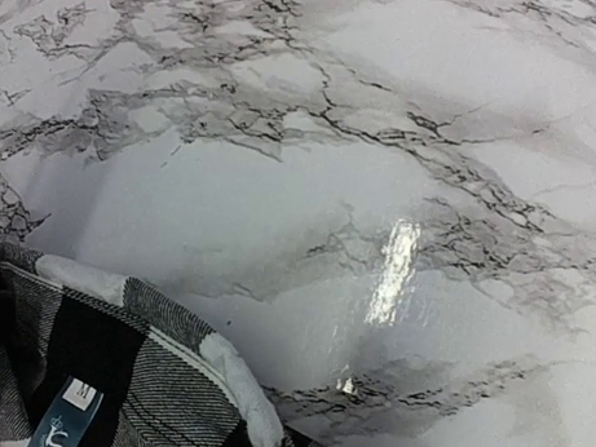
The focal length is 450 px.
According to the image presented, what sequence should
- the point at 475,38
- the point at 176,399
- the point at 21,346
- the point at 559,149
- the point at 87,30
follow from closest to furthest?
the point at 176,399 → the point at 21,346 → the point at 559,149 → the point at 475,38 → the point at 87,30

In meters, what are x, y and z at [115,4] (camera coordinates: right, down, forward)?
(-0.106, -0.134, 0.232)

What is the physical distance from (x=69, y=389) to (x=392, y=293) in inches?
4.71

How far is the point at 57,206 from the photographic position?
0.20 metres

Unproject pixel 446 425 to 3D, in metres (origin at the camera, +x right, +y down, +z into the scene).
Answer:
(0.055, 0.071, 0.143)

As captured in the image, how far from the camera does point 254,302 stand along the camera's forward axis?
168mm

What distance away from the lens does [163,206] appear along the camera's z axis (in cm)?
18.6

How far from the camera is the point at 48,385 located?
0.433 feet

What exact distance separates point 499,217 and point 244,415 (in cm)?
11.7

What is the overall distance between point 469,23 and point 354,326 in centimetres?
14.6

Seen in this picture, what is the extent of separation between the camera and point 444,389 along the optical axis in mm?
147

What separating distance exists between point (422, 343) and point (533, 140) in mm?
94

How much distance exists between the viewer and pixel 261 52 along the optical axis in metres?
0.20

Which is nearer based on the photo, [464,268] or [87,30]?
[464,268]

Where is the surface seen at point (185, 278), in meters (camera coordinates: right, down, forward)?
(-0.045, 0.022, 0.176)

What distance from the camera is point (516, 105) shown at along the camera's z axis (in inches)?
6.73

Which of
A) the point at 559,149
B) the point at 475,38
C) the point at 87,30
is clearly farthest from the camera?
the point at 87,30

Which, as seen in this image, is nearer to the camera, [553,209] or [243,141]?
[553,209]

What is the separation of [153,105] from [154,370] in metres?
0.13

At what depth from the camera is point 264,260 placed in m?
0.17

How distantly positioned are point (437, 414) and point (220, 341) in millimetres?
85

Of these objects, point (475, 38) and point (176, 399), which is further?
point (475, 38)

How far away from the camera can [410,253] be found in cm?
16.3
